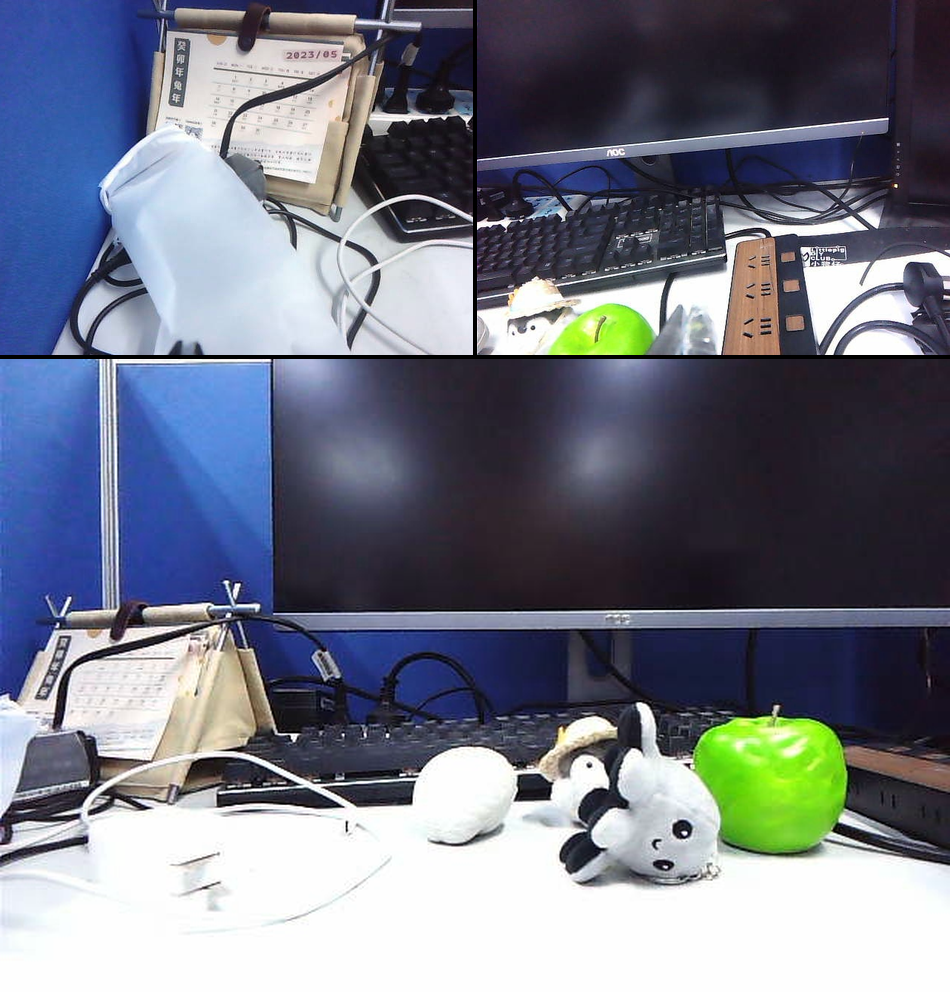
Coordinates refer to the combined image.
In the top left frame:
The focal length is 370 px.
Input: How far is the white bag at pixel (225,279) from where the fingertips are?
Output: approximately 0.123 m
